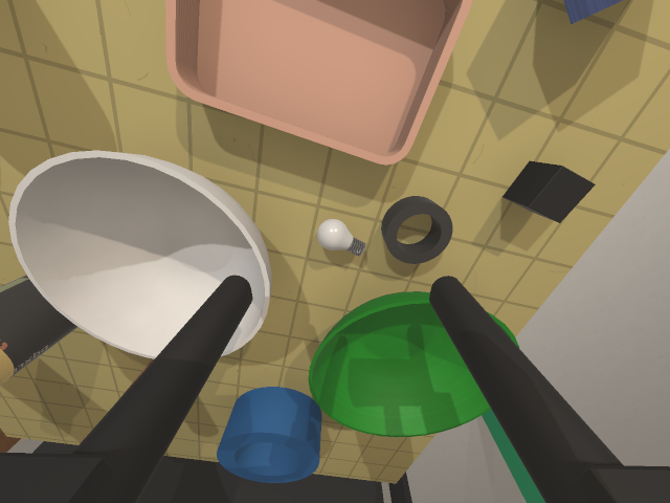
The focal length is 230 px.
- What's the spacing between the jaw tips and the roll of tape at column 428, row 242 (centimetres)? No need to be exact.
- The roll of tape at column 428, row 242 is 10 centimetres away.
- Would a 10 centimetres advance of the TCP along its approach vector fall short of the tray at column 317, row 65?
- no
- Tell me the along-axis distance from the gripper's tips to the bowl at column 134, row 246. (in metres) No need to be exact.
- 0.07 metres more.
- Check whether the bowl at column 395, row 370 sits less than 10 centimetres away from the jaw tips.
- no
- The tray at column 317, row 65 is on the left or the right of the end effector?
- I'd say left.
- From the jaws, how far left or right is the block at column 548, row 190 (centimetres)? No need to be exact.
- For the block at column 548, row 190: 13 centimetres right.
